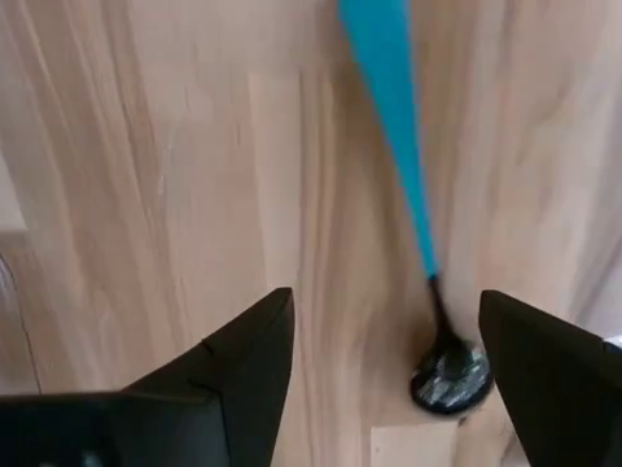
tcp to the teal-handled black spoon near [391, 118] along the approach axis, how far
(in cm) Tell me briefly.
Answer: Roughly 6.0 cm ahead of the tips.
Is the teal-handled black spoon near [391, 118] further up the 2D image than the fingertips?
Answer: Yes.
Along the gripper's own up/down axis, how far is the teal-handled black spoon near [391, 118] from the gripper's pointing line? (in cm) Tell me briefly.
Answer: The teal-handled black spoon near [391, 118] is 4.1 cm up.
